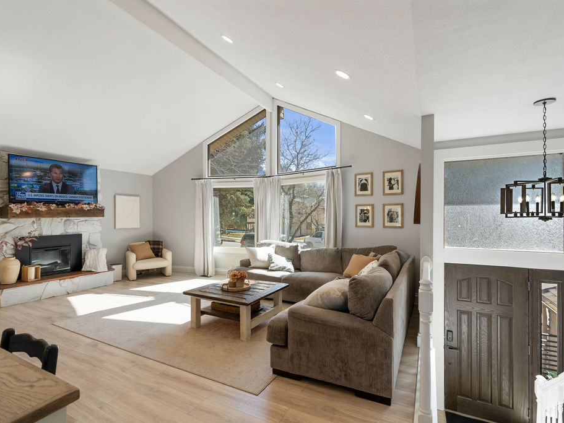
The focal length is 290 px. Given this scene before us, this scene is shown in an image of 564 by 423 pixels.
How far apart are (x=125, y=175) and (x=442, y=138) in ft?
21.5

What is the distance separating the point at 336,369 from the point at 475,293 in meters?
2.89

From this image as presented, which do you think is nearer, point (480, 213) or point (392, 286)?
point (392, 286)

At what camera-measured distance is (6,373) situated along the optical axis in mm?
930

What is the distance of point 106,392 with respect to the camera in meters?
2.28

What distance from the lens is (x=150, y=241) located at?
7168 mm

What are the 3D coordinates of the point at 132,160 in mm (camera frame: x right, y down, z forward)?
(-3355, -1139, 6587)

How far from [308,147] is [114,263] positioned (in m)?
4.98

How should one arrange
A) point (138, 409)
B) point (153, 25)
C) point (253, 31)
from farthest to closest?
point (153, 25)
point (253, 31)
point (138, 409)

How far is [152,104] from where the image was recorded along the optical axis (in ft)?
17.0

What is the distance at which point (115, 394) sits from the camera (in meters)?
2.26

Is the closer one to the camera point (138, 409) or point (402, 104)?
point (138, 409)

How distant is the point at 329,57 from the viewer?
2363 millimetres

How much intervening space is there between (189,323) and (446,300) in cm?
357

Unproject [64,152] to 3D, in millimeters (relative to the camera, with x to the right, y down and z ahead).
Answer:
(-4060, -1109, 5493)

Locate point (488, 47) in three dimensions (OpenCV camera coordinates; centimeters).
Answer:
(113, -90, 158)

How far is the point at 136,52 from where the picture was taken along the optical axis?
4.04m

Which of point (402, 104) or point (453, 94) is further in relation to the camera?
point (402, 104)

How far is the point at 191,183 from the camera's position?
7.08 metres

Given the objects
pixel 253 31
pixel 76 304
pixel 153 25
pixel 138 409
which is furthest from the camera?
pixel 76 304

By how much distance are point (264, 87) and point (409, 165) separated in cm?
287

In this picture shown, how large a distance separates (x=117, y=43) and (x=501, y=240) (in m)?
5.76

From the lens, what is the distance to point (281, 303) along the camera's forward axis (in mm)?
3948
